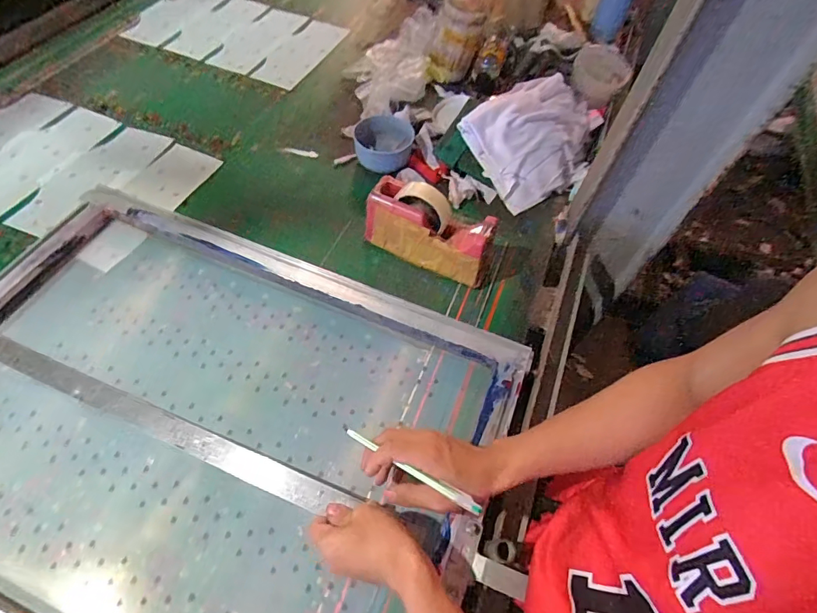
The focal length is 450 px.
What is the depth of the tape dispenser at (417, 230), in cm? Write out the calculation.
Opposite edges: (367, 197), (489, 259)
Actual size across the view: about 21.1 cm
Apparent size = sqrt((489 - 367)^2 + (259 - 197)^2) = 137 px
Distance = focal length * actual size / apparent size = 450 * 21.1 / 137 = 69.3 cm
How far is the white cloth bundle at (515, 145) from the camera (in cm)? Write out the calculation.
Opposite edges: (481, 167), (587, 105)
Actual size across the view: about 23.3 cm
Apparent size = sqrt((587 - 481)^2 + (167 - 105)^2) = 123 px
Distance = focal length * actual size / apparent size = 450 * 23.3 / 123 = 85.2 cm
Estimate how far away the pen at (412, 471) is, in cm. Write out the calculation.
Opposite edges: (347, 434), (482, 511)
Actual size across the view: about 16.2 cm
Apparent size = sqrt((482 - 347)^2 + (511 - 434)^2) = 155 px
Distance = focal length * actual size / apparent size = 450 * 16.2 / 155 = 47.0 cm
